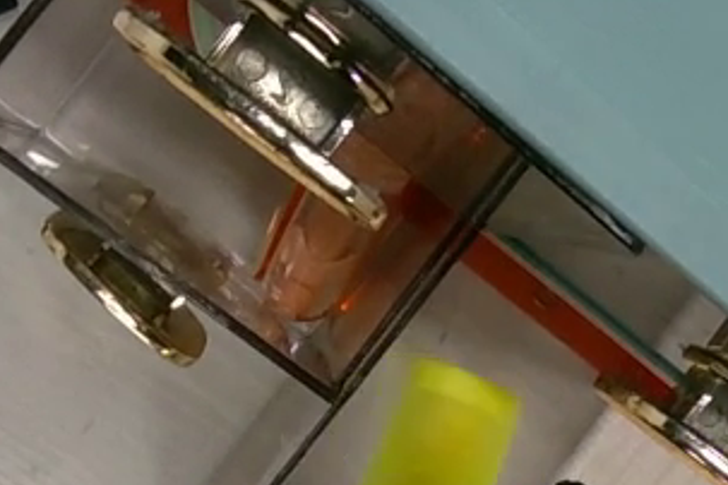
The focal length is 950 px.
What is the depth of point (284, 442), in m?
0.240
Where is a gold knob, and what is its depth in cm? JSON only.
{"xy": [130, 294], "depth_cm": 18.1}
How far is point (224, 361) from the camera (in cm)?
23.2
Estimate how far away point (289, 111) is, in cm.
11.3
